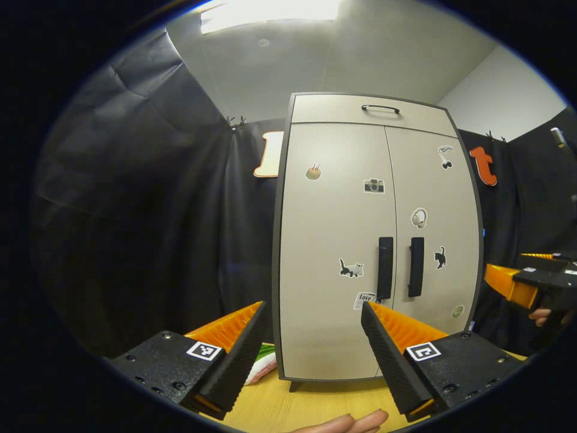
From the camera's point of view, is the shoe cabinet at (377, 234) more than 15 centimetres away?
Yes.

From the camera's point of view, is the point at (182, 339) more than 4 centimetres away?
Yes.

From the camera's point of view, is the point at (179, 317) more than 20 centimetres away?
Yes.

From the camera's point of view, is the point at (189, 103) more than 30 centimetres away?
Yes.

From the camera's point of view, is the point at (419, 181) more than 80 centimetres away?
No.

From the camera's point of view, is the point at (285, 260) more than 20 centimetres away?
Yes.

